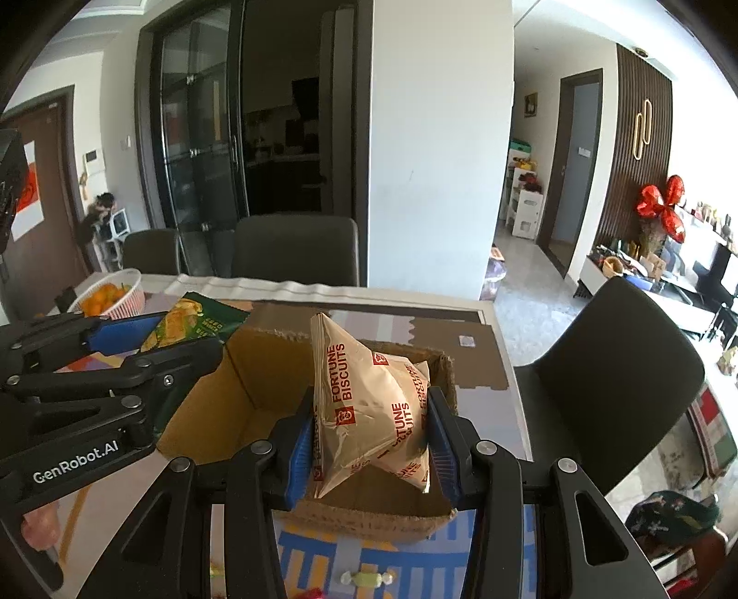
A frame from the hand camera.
Question: How far is the spot at pixel (363, 387) from where the picture was taken?
Answer: I'd say 9.4 cm.

Question: Distance of the spot at pixel (515, 422) from the lens?
Answer: Estimated at 34.1 cm.

Question: Depth estimate for the spot at pixel (165, 191), please.
Answer: Around 138.7 cm.

Question: Taking depth into account, what's the distance between the spot at pixel (479, 302) and the spot at pixel (165, 191)?
Answer: They're about 198.0 cm apart.

Question: is the spot at pixel (443, 309) closer than 24 cm to the camera
Answer: Nope.

Question: If I drew a straight line from the spot at pixel (295, 199) to the spot at pixel (342, 256), how long would it be?
Answer: Around 289.1 cm, point to point.

Question: Give the depth of the spot at pixel (479, 302) relative to the camera.
Answer: Roughly 58.1 cm.

